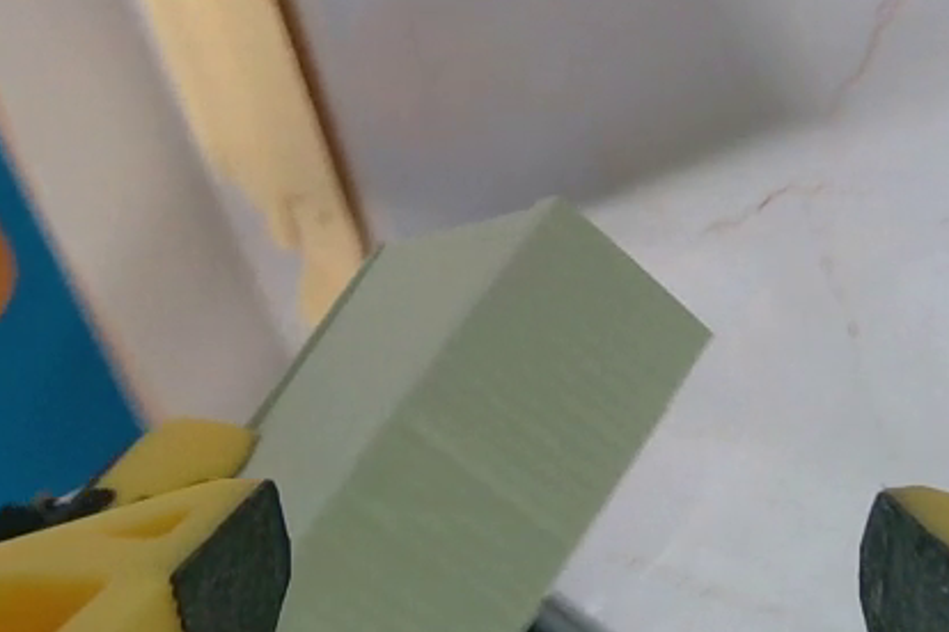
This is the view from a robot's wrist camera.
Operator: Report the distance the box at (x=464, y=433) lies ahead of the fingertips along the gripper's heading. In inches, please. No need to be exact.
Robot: 2
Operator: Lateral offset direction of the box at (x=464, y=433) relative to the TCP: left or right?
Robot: left
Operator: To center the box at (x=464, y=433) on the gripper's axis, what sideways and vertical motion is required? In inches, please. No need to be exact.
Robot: 1 to the left; 1 down
